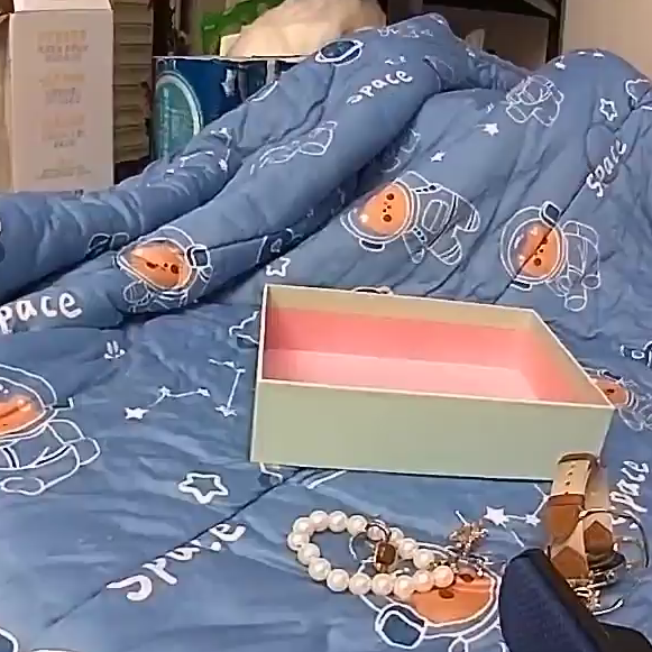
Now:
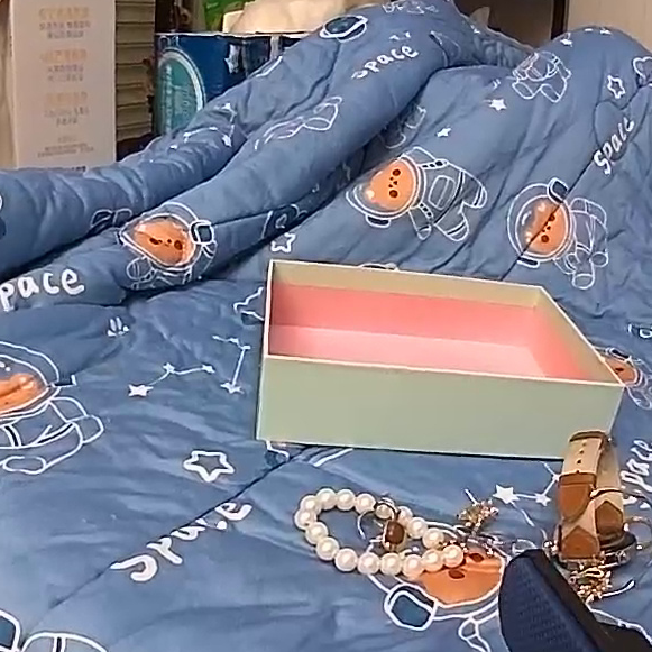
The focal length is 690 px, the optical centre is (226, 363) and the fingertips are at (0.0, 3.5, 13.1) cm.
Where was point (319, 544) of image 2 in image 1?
[311, 564]
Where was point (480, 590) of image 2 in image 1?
[470, 610]
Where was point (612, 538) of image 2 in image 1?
[601, 557]
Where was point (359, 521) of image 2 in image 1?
[351, 542]
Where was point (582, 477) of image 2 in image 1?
[571, 498]
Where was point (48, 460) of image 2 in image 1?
[46, 481]
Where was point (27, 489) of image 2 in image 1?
[25, 510]
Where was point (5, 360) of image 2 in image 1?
[3, 383]
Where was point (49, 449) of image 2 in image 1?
[48, 470]
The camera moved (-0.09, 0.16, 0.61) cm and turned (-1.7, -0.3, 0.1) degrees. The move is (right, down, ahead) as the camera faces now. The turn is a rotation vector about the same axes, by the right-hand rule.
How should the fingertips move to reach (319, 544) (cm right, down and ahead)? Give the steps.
Same point in image 1: (311, 564)
Lens distortion: small
Without the rotation = (311, 564) rotated by (1.7, 0.3, -0.1) degrees = (314, 542)
Parallax in x = 314 − 319 = -5 px, too small to triangulate
Estimated depth ≈ 27.7 cm
Right of the camera ≈ 3.8 cm
Down from the camera ≈ 7.5 cm
From the fingertips = (right, down, depth) − fingertips = (3.8, 7.5, 27.7) − (0.0, 3.5, 13.1) = (3.8, 4.0, 14.6) cm
Is that point where the fingertips would close? no
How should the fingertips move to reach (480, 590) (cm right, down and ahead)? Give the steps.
Same point in image 1: (470, 610)
Lens distortion: too large to triangulate
Estimated depth ≈ 25.7 cm
Right of the camera ≈ 10.4 cm
Down from the camera ≈ 9.3 cm
From the fingertips = (right, down, depth) − fingertips = (10.4, 9.3, 25.7) − (0.0, 3.5, 13.1) = (10.4, 5.8, 12.6) cm
Is that point where the fingertips would close? no
